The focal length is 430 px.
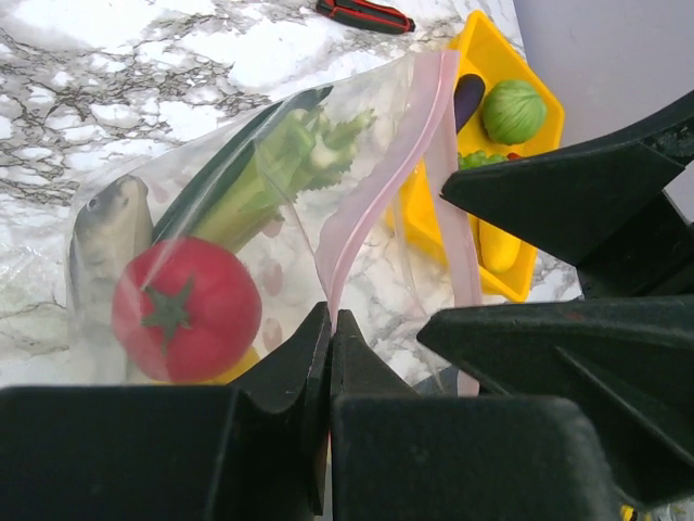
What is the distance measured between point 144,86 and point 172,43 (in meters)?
0.058

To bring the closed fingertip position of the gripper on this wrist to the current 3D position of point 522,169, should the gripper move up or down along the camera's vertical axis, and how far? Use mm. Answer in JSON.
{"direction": "up", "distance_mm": 60}

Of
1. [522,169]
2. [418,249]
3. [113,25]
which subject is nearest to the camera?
[522,169]

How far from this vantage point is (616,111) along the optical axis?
723mm

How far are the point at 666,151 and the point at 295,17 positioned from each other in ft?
1.544

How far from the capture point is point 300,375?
0.279 feet

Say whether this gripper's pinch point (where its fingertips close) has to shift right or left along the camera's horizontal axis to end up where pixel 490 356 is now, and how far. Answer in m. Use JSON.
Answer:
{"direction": "right", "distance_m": 0.046}

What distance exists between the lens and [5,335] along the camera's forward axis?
12.95 inches

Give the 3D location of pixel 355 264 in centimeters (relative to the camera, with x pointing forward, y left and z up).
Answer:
(52.4, -0.6, 0.2)

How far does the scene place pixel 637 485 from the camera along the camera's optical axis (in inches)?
4.71

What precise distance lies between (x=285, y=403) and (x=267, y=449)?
20 millimetres

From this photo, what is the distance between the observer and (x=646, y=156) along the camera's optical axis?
168mm

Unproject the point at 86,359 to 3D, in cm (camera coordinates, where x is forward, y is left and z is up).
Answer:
(35.5, 22.3, -7.9)

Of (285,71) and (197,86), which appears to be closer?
(197,86)

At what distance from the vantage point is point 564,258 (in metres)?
0.205

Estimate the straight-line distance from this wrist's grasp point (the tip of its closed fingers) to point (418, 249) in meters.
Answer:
0.446

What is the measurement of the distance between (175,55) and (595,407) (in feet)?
1.536

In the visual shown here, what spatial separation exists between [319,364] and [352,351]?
0.035 feet

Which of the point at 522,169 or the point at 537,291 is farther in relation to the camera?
the point at 537,291

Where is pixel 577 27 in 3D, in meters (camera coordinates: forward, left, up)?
(0.739, -0.400, 0.419)

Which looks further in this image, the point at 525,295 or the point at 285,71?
the point at 525,295

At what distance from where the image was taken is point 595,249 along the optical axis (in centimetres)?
19.8

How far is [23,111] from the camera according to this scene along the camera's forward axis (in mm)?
351

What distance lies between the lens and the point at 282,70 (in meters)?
0.494

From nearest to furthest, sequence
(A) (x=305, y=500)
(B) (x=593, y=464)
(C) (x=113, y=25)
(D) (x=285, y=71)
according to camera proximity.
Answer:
(B) (x=593, y=464)
(A) (x=305, y=500)
(C) (x=113, y=25)
(D) (x=285, y=71)

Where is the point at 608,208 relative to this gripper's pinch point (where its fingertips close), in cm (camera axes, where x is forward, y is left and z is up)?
(3.5, -12.0, 4.4)

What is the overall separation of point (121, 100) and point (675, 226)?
43.4 cm
